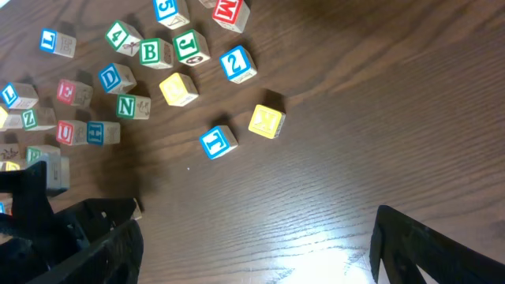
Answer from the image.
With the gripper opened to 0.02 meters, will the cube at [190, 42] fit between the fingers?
Nope
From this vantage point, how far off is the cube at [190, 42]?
0.300 meters.
